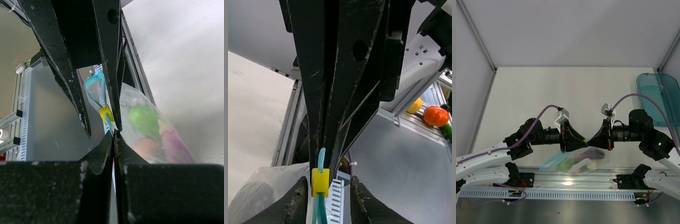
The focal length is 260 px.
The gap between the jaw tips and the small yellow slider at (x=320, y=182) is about 1.7 centimetres.
